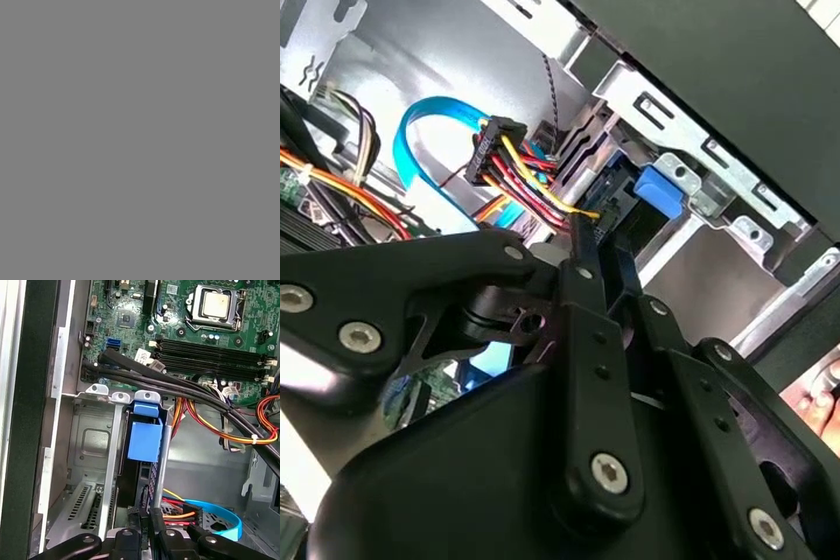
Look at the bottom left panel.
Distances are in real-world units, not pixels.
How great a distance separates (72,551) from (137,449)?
8.0 centimetres

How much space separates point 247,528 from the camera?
0.953ft

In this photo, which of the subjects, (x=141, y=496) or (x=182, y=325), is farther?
(x=182, y=325)

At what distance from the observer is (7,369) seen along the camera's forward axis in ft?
0.993

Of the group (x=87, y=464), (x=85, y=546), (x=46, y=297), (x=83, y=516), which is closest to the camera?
(x=85, y=546)

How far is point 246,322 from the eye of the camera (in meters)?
0.303

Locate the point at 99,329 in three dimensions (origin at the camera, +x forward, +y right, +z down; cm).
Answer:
(29.0, -5.1, -11.4)

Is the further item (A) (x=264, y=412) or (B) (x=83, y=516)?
(A) (x=264, y=412)

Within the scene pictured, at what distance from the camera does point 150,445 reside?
0.160 meters

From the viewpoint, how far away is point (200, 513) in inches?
6.88

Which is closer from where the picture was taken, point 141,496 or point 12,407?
point 12,407

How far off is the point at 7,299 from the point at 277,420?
374 millimetres

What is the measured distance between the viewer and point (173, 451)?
0.323 metres

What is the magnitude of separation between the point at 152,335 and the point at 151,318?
20 mm

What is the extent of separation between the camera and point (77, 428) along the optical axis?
309mm

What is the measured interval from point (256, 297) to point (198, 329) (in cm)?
8.6

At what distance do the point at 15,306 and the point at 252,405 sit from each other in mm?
336

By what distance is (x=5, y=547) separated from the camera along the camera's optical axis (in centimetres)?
14.0

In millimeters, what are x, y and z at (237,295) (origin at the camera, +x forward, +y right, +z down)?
(298, 124, -158)

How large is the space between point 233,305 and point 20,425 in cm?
29.0

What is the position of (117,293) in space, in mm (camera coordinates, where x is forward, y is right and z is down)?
(286, -28, -158)

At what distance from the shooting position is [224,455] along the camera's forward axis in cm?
32.9

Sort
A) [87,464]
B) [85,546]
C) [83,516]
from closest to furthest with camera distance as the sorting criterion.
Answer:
[85,546] < [83,516] < [87,464]
